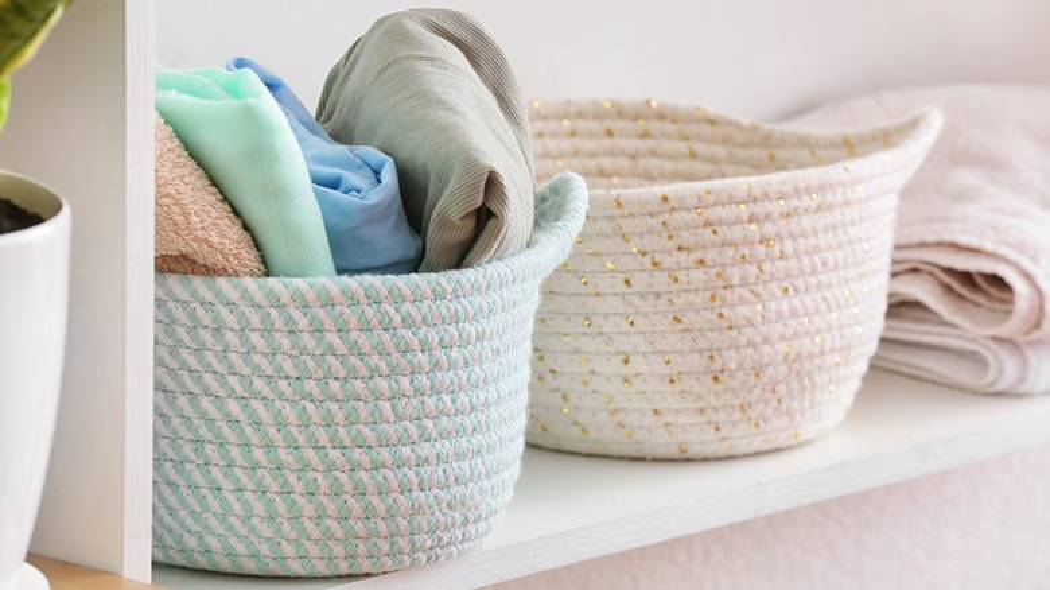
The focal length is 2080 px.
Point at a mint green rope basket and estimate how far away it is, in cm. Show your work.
Pixel: (347, 411)
Endpoints: (154, 504), (582, 225)
Size in pixels = √((582 − 154)² + (504 − 225)²) = 511 px
Real size ≈ 25.0 cm
Distance from the camera = focal length × real size / size in pixels = 2080 × 25.0 / 511 = 101.8 cm
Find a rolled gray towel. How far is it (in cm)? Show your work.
Pixel: (440, 131)
Endpoints: (381, 18), (505, 255)
Size in pixels = √((505 − 381)² + (255 − 18)²) = 267 px
Real size ≈ 13.9 cm
Distance from the camera = focal length × real size / size in pixels = 2080 × 13.9 / 267 = 108.3 cm
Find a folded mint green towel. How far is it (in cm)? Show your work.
Pixel: (251, 162)
Endpoints: (189, 70), (323, 275)
Size in pixels = √((323 − 189)² + (275 − 70)²) = 245 px
Real size ≈ 11.6 cm
Distance from the camera = focal length × real size / size in pixels = 2080 × 11.6 / 245 = 98.5 cm
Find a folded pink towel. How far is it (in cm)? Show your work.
Pixel: (195, 218)
Endpoints: (156, 116), (226, 275)
Size in pixels = √((226 − 156)² + (275 − 116)²) = 174 px
Real size ≈ 8.2 cm
Distance from the camera = focal length × real size / size in pixels = 2080 × 8.2 / 174 = 98.0 cm
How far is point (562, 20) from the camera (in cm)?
151.3
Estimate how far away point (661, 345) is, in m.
1.265
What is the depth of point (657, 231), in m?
1.246
